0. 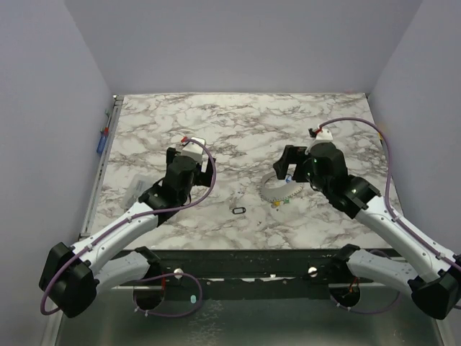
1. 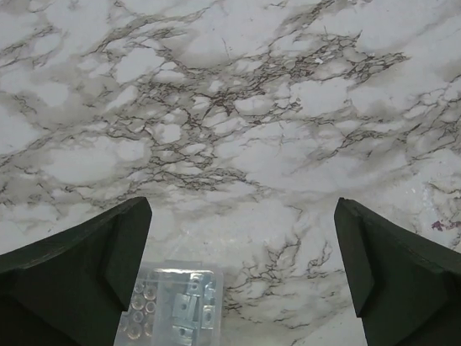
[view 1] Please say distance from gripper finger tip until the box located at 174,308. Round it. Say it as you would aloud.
sixteen centimetres

